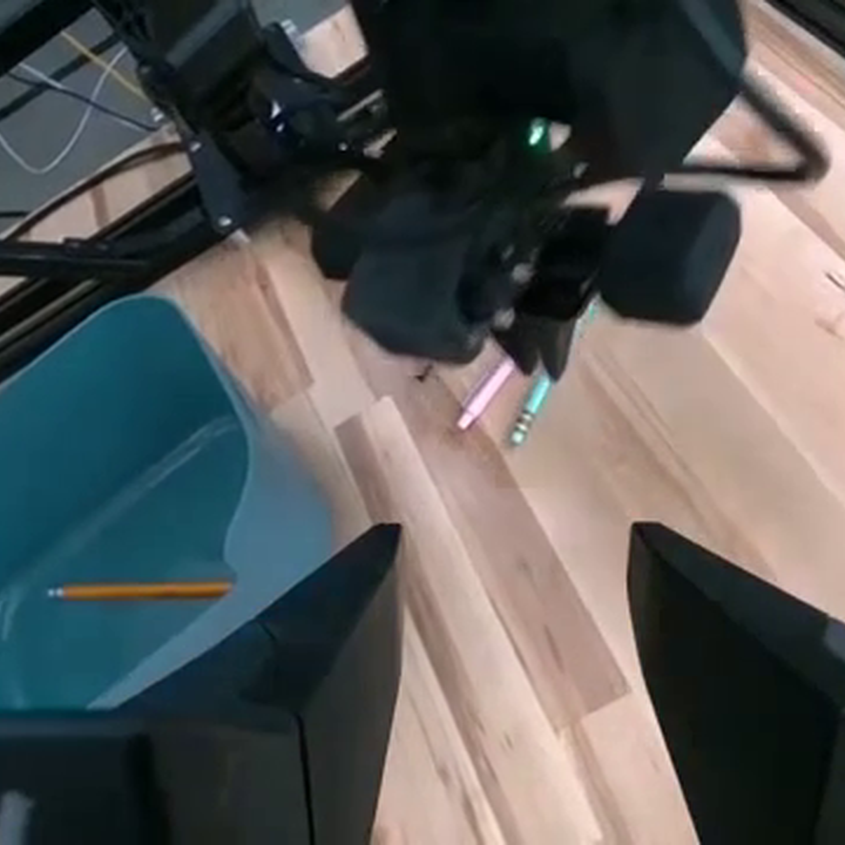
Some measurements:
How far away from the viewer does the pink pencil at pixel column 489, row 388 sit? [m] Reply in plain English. Roughly 0.471 m from the viewpoint.
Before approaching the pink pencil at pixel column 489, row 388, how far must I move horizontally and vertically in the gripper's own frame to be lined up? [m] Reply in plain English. Go 0.012 m to the right and 0.090 m down.
